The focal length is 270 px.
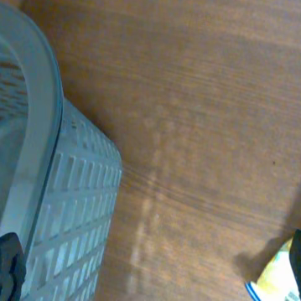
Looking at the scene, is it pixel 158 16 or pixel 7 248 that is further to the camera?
pixel 158 16

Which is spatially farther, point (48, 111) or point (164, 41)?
point (164, 41)

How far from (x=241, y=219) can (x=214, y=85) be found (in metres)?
0.202

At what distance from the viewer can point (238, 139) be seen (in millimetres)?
392

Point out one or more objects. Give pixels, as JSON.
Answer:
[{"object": "pale mesh basket", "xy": [50, 125]}]

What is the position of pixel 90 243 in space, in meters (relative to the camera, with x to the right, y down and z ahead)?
(-0.068, 0.105, 0.309)

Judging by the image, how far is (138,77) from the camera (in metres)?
0.440

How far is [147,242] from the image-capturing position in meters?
0.401

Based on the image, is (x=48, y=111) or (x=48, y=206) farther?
(x=48, y=206)

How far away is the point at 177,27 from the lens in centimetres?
43.7

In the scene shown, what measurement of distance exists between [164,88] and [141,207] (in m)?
0.187

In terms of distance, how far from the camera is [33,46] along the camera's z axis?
14.3cm

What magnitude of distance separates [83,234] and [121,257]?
155 millimetres

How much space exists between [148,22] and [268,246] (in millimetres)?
388

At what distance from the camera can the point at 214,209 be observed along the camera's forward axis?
1.266 feet

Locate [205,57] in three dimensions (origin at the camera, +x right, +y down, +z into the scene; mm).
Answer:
(85, -145, 420)

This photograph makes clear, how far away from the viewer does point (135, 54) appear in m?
0.447

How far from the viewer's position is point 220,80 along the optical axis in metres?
0.410
